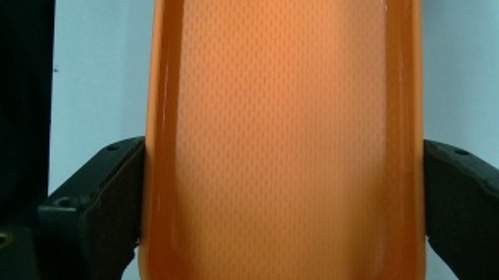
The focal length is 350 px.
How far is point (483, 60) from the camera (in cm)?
17.9
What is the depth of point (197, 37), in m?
0.097
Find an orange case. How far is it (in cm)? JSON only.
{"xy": [282, 239], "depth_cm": 9.0}
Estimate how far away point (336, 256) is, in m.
0.089
